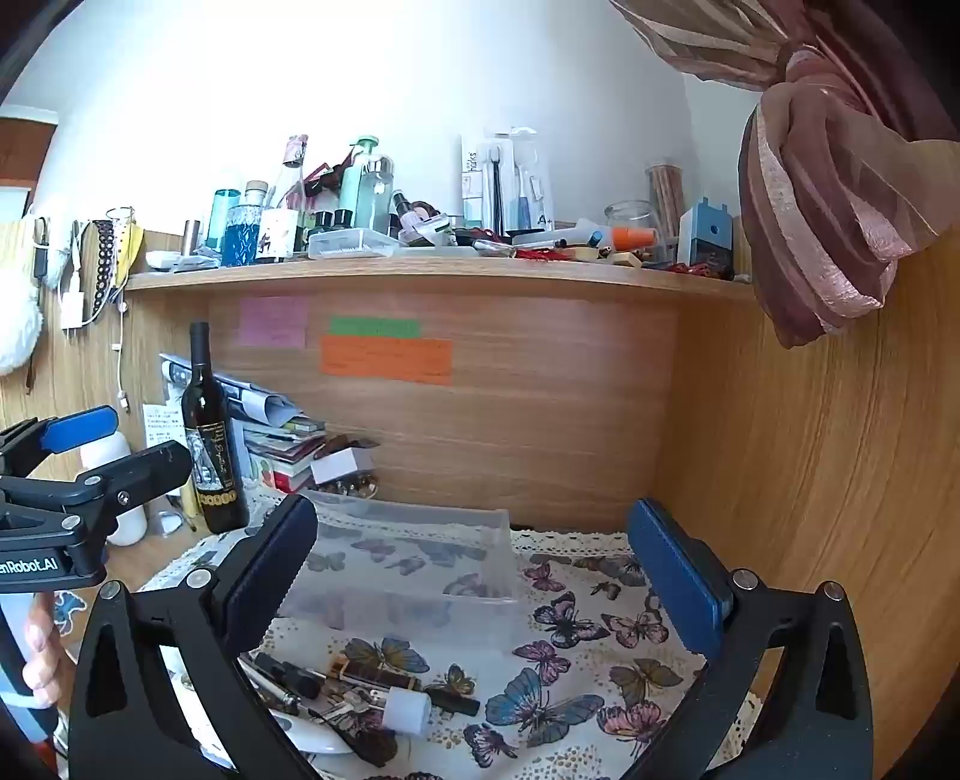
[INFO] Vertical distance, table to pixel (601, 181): 51.3 cm
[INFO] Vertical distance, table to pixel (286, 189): 43.5 cm
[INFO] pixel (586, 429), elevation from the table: 14.6 cm
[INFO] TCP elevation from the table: 23.0 cm
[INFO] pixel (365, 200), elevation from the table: 42.9 cm
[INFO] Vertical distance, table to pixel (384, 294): 31.6 cm
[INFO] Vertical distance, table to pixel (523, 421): 14.8 cm
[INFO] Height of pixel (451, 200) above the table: 46.3 cm
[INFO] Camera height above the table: 29.5 cm
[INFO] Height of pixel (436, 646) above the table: 0.0 cm
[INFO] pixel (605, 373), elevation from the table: 22.9 cm
